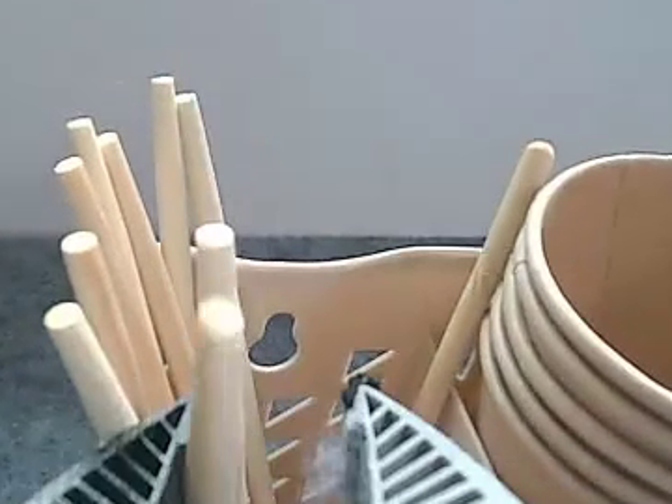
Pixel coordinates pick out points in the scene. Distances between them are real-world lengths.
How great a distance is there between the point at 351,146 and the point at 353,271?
0.25 m

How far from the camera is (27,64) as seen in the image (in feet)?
1.15

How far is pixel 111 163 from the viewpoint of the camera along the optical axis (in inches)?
5.41

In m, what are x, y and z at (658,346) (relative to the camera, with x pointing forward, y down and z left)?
(0.196, 0.021, -0.071)

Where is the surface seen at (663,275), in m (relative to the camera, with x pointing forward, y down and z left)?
(0.191, 0.005, -0.070)

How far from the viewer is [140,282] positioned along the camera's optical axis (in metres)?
0.15

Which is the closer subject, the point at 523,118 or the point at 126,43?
the point at 126,43

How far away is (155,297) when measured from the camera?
0.497 feet

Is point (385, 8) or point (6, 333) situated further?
point (385, 8)

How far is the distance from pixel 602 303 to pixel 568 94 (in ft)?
0.90

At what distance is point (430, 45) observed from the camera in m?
0.40

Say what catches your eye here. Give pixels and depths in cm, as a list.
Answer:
- standing chopstick [217, 381]: 11.0 cm

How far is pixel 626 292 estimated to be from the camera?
19.3 cm

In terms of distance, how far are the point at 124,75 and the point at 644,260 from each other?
251mm

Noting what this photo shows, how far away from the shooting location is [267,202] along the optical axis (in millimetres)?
431

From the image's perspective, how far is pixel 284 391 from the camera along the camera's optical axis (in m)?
0.19

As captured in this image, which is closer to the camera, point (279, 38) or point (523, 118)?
point (279, 38)

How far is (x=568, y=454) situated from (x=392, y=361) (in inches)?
2.14
